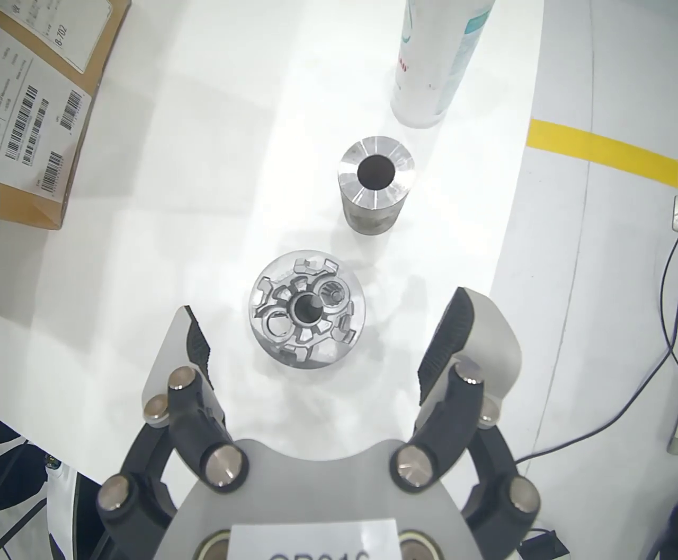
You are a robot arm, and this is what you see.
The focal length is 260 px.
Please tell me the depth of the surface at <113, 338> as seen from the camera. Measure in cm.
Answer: 21.0
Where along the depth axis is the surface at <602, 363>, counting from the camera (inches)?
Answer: 26.5
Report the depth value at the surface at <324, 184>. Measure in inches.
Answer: 7.3
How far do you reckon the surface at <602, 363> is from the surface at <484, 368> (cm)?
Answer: 96.8
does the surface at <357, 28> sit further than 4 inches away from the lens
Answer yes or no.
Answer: Yes.
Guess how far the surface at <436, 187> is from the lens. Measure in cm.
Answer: 17.3
